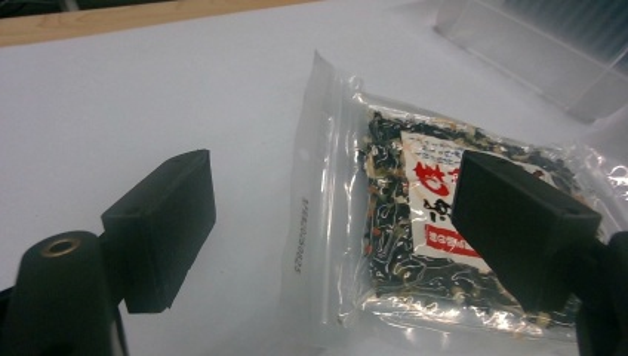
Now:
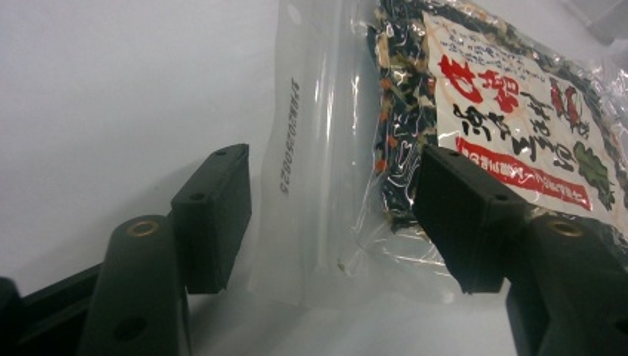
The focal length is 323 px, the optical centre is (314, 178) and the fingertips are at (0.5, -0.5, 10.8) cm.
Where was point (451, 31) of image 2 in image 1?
[424, 143]
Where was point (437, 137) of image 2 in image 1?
[411, 225]
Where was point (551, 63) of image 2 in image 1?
[521, 151]
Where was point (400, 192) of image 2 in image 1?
[383, 267]
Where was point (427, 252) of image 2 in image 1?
[411, 311]
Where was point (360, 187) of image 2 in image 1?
[353, 265]
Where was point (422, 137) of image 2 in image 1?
[399, 226]
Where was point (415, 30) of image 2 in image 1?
[394, 147]
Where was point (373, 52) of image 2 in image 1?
[363, 168]
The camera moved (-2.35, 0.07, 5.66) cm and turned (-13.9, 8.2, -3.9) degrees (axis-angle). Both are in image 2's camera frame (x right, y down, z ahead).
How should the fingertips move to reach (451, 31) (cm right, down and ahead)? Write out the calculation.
Match in image 1: (424, 143)
Lens distortion: small
Without the rotation = (424, 143) rotated by (13.9, -8.2, 3.9) degrees = (384, 69)
Shift in x = 384 - 451 = -67 px
Pixels from centre = 384 - 314 = 70 px
Depth = (focal length * move right - pixels from centre * move ahead) / shift = (323 * (-2.35) - 70 * 5.66) / (-67) = (-759.05 - 396.2) / (-67) = -1155.25 / (-67) = 17.2 cm
Right of the camera = (x - centre x) * depth / focal length = (451 - 314) * 17.2 / 323 = 7.3 cm
Down from the camera = (y - centre y) * depth / focal length = (31 - 178) * 17.2 / 323 = -7.8 cm
From the fingertips = (right, down, depth) - fingertips = (7.3, -7.8, 17.2) - (0.5, -0.5, 10.8) = (6.8, -7.3, 6.4) cm
Between the fingers? no
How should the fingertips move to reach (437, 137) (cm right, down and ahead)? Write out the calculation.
Match in image 1: (411, 225)
Lens distortion: small
Without the rotation = (411, 225) rotated by (13.9, -8.2, 3.9) degrees = (361, 151)
Shift in x = 361 - 437 = -76 px
Pixels from centre = 361 - 314 = 47 px
Depth = (focal length * move right - pixels from centre * move ahead) / shift = (323 * (-2.35) - 47 * 5.66) / (-76) = (-759.05 - 266.02) / (-76) = -1025.07 / (-76) = 13.5 cm
Right of the camera = (x - centre x) * depth / focal length = (437 - 314) * 13.5 / 323 = 5.1 cm
Down from the camera = (y - centre y) * depth / focal length = (137 - 178) * 13.5 / 323 = -1.7 cm
From the fingertips = (right, down, depth) - fingertips = (5.1, -1.7, 13.5) - (0.5, -0.5, 10.8) = (4.6, -1.2, 2.7) cm
Between the fingers? no
